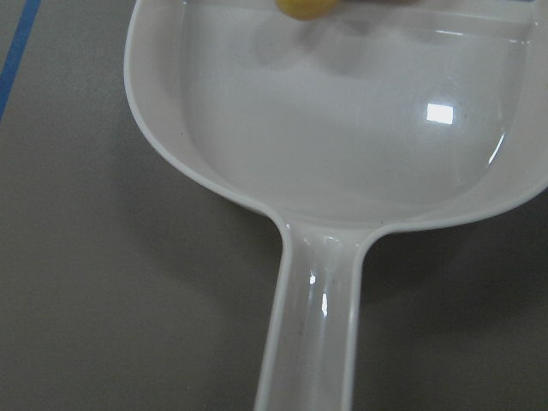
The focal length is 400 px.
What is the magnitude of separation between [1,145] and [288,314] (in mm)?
210

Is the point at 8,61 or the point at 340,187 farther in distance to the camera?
the point at 8,61

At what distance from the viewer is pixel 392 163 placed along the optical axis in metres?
0.224

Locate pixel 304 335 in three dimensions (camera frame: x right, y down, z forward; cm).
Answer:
(1.1, 4.8, 15.0)

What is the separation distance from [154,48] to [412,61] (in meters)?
0.149

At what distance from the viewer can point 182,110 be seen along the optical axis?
23.6 centimetres

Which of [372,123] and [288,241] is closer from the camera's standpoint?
[288,241]

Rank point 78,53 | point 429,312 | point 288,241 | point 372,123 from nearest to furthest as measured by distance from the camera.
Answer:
point 288,241, point 429,312, point 372,123, point 78,53

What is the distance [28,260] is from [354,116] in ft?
0.668

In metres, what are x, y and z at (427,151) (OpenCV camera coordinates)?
(0.086, -0.031, 0.224)

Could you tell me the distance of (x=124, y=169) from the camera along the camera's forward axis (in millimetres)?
233

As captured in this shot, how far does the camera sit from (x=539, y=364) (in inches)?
7.85

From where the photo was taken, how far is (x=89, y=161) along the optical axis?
0.774 feet

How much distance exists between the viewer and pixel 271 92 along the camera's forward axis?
23.7 centimetres

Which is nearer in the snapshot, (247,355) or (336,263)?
(336,263)

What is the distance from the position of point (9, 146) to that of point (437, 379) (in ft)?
0.904

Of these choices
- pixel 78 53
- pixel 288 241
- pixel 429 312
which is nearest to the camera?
pixel 288 241

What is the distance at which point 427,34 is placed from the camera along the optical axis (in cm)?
23.9

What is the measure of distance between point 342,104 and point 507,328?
0.488ft

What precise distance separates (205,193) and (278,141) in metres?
0.052

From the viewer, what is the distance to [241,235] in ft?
0.726

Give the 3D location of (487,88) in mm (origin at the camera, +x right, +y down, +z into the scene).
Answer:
(123, -69, 230)

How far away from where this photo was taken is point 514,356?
0.659 feet
